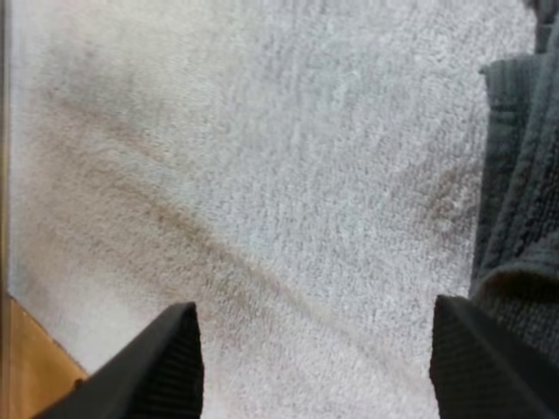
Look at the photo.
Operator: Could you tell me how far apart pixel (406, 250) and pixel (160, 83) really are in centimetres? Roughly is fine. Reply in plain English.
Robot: 17 centimeters
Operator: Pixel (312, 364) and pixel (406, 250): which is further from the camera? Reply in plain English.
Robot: Pixel (312, 364) is the more distant one.
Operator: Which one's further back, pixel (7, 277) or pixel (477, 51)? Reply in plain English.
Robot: I'd go with pixel (7, 277).
